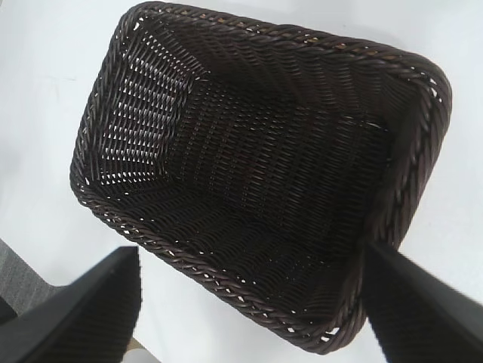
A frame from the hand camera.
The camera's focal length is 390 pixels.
Query: I need the width of the bare basket. (Unit: cm)
Result: Roughly 19.2 centimetres
